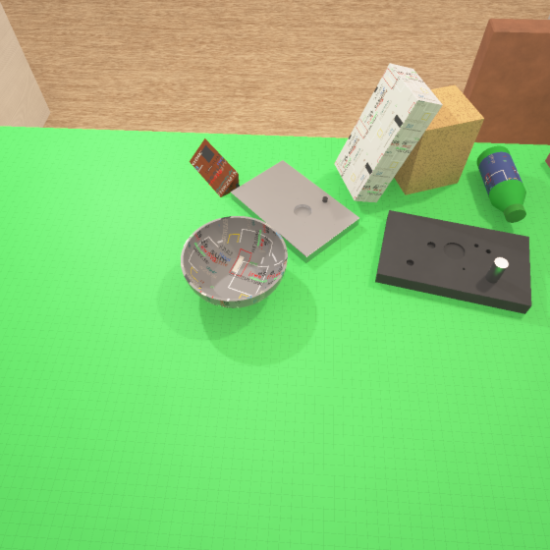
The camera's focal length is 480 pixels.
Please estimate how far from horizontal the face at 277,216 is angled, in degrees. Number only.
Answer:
0
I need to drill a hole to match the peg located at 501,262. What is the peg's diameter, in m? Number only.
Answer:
0.018
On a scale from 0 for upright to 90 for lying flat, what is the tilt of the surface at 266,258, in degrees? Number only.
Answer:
45
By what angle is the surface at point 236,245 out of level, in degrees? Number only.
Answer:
47
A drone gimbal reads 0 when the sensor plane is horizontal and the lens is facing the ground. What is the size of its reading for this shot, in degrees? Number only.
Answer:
35
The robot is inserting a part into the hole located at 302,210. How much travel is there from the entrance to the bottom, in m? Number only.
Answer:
0.007
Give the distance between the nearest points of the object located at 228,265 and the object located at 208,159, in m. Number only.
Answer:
0.109
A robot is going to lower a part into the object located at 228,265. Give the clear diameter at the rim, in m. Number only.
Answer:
0.143
